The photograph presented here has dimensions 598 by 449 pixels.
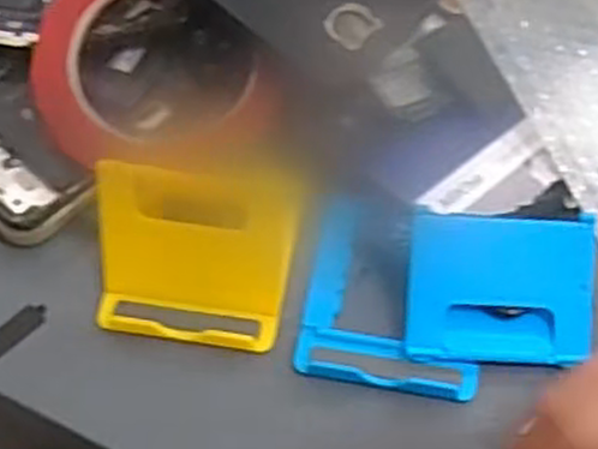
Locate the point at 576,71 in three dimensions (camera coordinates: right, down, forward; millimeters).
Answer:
(117, -64, 386)

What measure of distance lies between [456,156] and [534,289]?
0.066 metres

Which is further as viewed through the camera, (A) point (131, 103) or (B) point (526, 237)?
(A) point (131, 103)

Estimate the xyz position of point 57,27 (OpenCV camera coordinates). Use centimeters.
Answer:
(-10.3, -8.4, 40.1)

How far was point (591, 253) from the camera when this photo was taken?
352 mm

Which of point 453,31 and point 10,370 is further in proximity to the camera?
point 453,31

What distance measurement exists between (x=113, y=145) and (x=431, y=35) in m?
0.143

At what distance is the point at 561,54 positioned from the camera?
390 mm

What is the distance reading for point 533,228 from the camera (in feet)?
1.157

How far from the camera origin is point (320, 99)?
1.271ft

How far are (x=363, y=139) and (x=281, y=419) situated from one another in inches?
4.77

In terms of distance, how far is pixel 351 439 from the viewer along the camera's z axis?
33.9 cm

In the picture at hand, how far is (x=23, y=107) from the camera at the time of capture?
0.407m

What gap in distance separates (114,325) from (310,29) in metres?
0.148

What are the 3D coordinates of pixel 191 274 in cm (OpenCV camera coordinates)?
(-4.2, 2.0, 36.3)

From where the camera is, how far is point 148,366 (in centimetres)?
35.5

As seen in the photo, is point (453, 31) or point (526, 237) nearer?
point (526, 237)

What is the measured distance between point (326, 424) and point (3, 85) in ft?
0.679

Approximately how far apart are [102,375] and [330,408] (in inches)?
3.48

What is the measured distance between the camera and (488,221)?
1.157 ft

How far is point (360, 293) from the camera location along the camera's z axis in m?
0.372
